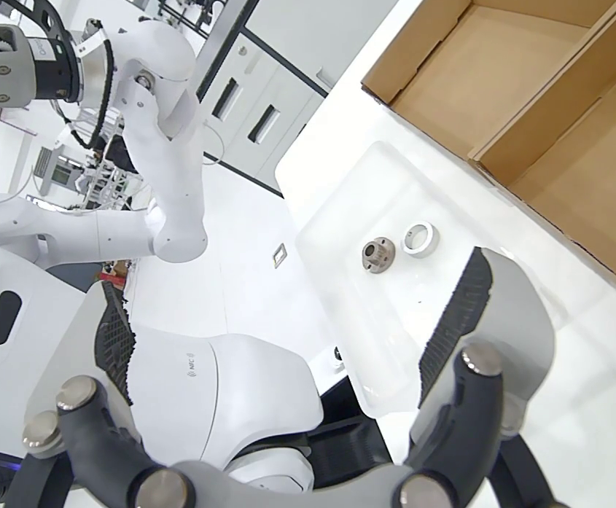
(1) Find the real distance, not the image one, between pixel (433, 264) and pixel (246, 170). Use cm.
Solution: 86.6cm
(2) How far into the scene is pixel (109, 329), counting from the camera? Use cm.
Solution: 9.9cm
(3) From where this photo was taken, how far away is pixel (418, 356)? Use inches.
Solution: 16.7in
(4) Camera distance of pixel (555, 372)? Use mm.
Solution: 313mm
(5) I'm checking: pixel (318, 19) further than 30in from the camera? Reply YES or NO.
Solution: YES
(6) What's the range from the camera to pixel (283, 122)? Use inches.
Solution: 43.0in
